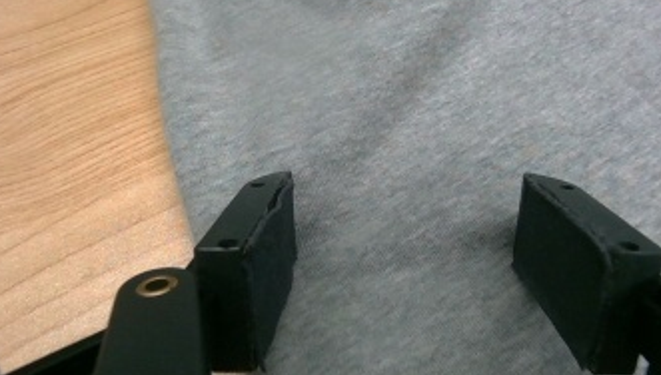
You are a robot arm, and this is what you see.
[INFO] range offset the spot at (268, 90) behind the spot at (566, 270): 1.9 inches
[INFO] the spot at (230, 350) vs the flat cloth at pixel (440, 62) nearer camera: the spot at (230, 350)
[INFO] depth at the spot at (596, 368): 2.6 inches
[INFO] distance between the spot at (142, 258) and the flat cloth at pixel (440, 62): 3.9 inches
